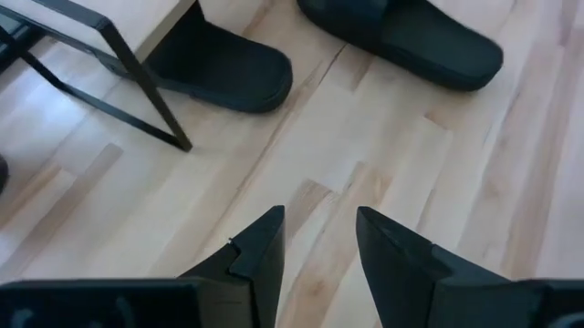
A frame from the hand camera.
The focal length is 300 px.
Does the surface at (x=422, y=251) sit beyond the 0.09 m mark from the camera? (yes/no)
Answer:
No
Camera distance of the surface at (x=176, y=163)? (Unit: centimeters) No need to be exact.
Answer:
Roughly 34 cm
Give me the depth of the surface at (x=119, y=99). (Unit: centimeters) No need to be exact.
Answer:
Roughly 37 cm
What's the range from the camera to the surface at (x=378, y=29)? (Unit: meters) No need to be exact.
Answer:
Roughly 0.37 m
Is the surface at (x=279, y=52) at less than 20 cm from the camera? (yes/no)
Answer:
No
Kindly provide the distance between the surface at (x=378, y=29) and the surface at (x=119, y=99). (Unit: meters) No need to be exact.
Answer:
Roughly 0.34 m
